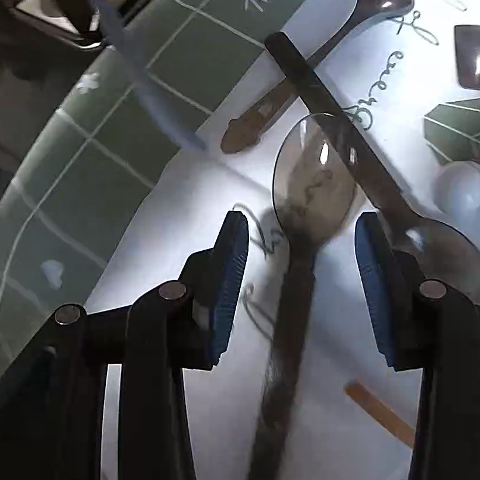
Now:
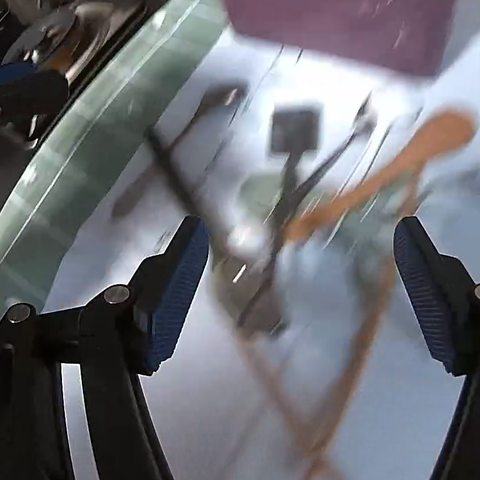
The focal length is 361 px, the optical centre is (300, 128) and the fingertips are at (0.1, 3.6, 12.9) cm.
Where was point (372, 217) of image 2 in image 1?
out of view
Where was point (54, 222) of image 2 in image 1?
[123, 156]
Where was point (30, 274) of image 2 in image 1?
[82, 231]
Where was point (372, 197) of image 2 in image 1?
out of view
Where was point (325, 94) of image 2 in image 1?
out of view
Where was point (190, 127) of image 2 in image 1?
[341, 34]
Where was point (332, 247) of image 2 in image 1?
out of view
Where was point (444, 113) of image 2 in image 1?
out of view
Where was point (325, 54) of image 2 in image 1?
out of view
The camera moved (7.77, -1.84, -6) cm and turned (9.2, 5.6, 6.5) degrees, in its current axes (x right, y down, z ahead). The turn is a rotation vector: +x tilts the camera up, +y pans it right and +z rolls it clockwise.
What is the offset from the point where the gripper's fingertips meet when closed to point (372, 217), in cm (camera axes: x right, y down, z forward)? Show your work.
In image 1: out of view, so can't triangulate
Estimated depth ≈ 19.6 cm
Right of the camera ≈ 4.0 cm
Down from the camera ≈ 5.0 cm
Offset = (right, down, depth) - fingertips = (4.0, 5.0, 19.6) - (0.1, 3.6, 12.9) = (3.9, 1.4, 6.7) cm
Between the fingers? no
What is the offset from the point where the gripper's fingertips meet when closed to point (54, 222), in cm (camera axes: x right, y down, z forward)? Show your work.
In image 1: (123, 156)
Lens distortion: too large to triangulate
Estimated depth ≈ 21.1 cm
Right of the camera ≈ -17.9 cm
Down from the camera ≈ 6.8 cm
Offset = (right, down, depth) - fingertips = (-17.9, 6.8, 21.1) - (0.1, 3.6, 12.9) = (-18.0, 3.2, 8.2) cm
Between the fingers? no
